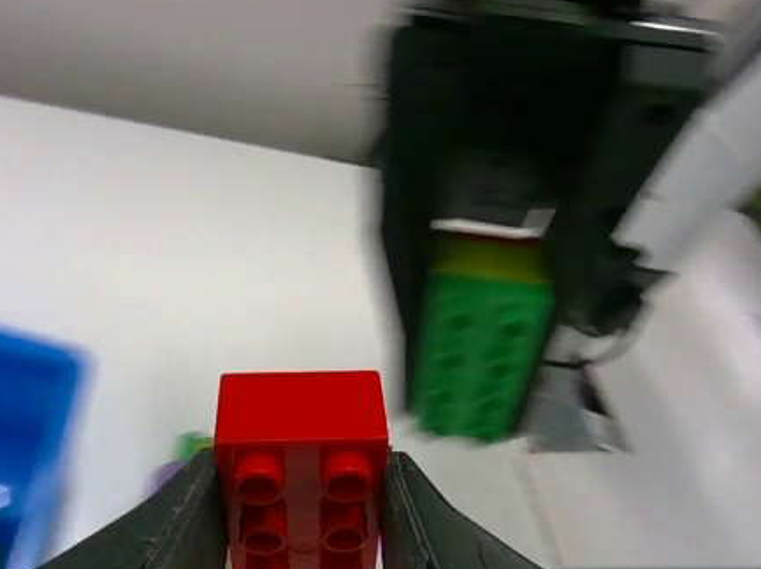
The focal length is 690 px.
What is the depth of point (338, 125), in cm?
74.3
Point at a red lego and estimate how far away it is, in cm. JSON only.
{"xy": [301, 441], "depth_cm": 12.5}
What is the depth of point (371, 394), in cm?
13.4
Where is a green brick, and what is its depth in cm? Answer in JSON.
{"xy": [484, 315], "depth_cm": 20.8}
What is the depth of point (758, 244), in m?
0.994
